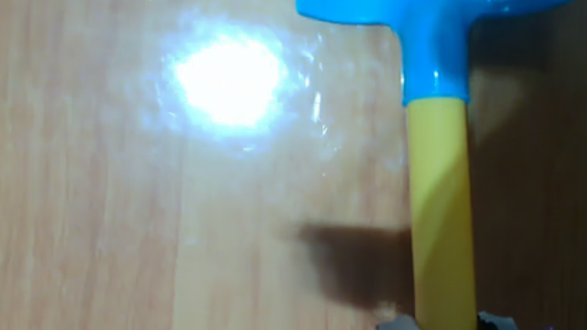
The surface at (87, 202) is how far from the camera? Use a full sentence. The surface at (87, 202) appears at a camera distance of 272 millimeters.
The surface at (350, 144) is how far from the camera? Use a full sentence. The surface at (350, 144) appears at a camera distance of 262 millimeters.
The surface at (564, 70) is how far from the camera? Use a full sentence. The surface at (564, 70) appears at a camera distance of 253 millimeters.
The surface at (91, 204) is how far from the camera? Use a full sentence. The surface at (91, 204) appears at a camera distance of 272 millimeters.
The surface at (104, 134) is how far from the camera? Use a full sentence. The surface at (104, 134) appears at a camera distance of 267 millimeters.
